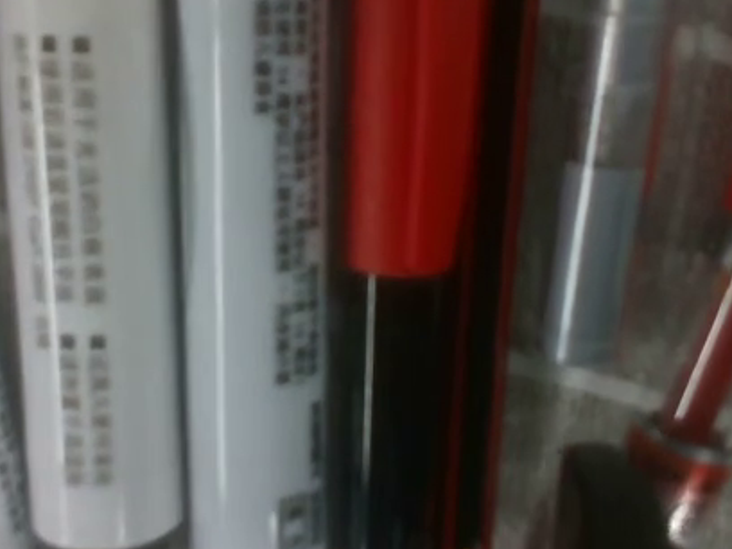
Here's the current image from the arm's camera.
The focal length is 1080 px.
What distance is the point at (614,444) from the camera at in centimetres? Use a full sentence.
As far as I can tell, the point at (614,444) is 10.0 cm from the camera.
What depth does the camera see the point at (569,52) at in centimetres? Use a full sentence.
The picture puts the point at (569,52) at a depth of 10.7 cm.
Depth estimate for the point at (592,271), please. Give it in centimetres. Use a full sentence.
The range from the camera to the point at (592,271) is 10.6 cm.
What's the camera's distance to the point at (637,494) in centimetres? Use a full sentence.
The camera is separated from the point at (637,494) by 8.8 cm.
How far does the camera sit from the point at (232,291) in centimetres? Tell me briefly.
The depth of the point at (232,291) is 9.8 cm.
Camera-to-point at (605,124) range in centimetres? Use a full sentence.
Relative to the camera, the point at (605,124) sits at a depth of 10.2 cm.
